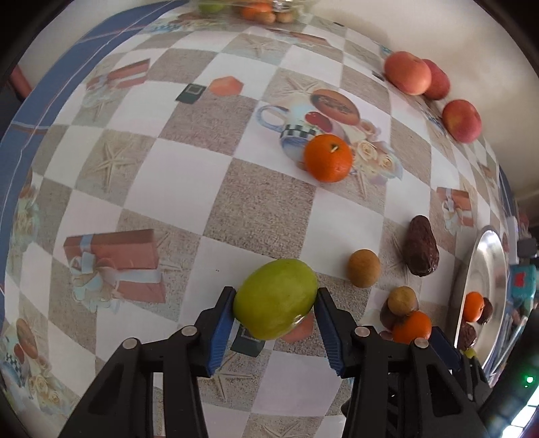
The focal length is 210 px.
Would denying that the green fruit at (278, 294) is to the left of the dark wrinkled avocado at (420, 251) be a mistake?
Yes.
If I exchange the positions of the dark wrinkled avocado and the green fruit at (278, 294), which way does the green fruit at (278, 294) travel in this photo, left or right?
Right.
